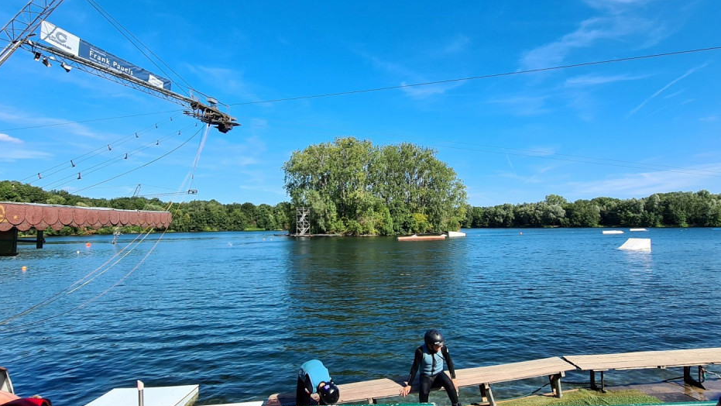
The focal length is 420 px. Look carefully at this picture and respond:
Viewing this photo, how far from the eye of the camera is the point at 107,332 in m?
18.8

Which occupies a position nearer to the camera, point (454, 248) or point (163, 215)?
point (163, 215)

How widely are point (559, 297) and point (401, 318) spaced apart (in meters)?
10.0

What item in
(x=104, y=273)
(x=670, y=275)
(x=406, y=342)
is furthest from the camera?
(x=104, y=273)

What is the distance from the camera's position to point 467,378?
27.4 feet

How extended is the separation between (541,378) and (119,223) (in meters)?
12.0

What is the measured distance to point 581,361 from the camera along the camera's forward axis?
8660mm

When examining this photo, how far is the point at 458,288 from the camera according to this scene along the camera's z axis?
27.1m

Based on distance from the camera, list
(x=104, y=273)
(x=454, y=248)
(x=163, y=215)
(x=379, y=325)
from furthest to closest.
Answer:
(x=454, y=248), (x=104, y=273), (x=379, y=325), (x=163, y=215)

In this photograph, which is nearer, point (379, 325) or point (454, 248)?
point (379, 325)

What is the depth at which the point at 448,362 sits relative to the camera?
7052 millimetres

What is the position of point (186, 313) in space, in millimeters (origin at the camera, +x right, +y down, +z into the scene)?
(-8928, 5741, 22056)

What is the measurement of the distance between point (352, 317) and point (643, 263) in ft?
108

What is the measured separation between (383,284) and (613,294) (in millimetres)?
14194

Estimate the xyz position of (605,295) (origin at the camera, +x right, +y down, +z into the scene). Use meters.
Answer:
(14.19, 5.39, 23.51)

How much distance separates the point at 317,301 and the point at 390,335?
858 cm

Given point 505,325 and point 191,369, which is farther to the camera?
point 505,325

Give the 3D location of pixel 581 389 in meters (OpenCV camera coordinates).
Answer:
(4.88, 4.12, 8.95)

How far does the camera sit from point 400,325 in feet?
59.2

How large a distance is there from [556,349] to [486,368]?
6539 millimetres

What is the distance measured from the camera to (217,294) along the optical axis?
27573mm

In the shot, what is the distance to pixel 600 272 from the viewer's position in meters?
33.3

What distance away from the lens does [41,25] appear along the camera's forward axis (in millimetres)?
19675
